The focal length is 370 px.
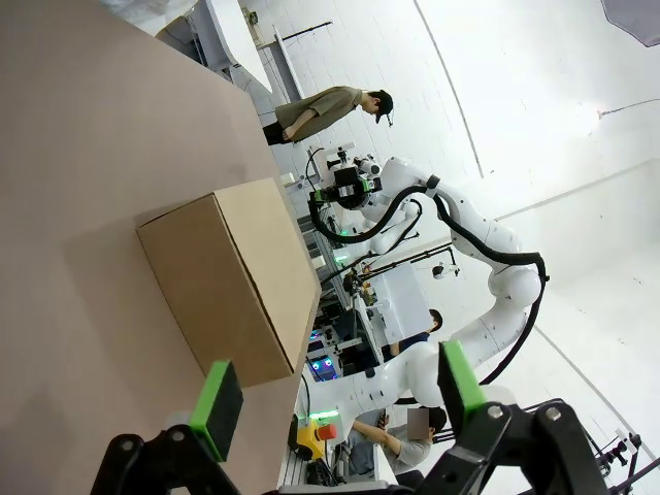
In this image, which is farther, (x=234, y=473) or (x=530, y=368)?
(x=530, y=368)

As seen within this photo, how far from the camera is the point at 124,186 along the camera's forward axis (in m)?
0.300

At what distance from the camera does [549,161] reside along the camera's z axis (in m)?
3.777

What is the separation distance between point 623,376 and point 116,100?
141.00 inches

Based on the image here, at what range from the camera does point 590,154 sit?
12.086 ft

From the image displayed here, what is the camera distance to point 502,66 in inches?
140.45

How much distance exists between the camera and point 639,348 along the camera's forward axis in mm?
2516

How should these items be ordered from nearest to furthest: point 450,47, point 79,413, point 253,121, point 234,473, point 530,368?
point 79,413 → point 234,473 → point 253,121 → point 530,368 → point 450,47

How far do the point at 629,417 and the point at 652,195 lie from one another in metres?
3.372

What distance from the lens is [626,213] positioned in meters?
3.781

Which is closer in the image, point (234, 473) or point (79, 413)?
point (79, 413)

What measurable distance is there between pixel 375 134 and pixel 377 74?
0.679 meters

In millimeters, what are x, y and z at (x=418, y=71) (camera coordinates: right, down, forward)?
(957, -1988, 3703)

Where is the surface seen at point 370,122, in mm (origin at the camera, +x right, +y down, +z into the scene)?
(434, -1424, 3896)

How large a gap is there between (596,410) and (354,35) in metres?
4.317

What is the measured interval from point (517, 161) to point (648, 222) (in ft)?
7.454

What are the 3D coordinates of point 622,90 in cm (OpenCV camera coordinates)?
(372.0, -207.6, 339.5)

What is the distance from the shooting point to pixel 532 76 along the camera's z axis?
3.550 metres

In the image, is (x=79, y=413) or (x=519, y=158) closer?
(x=79, y=413)

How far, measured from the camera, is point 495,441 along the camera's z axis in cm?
8.1

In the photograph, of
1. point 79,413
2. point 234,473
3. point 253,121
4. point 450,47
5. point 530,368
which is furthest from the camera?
point 450,47

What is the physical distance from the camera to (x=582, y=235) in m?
3.927

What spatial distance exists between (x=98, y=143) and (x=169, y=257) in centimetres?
12.1
